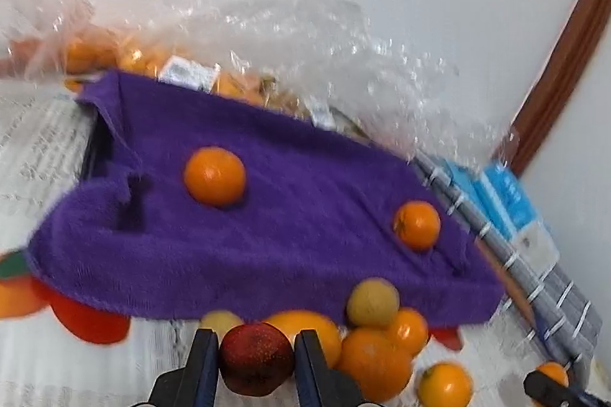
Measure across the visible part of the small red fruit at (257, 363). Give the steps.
Physical size ≈ 2.5 cm
Edges: (257, 322), (257, 396)
Size in the image = 396 − 322 = 74 px
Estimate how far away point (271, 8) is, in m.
0.42
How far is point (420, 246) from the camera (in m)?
0.31
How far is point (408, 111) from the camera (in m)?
0.51
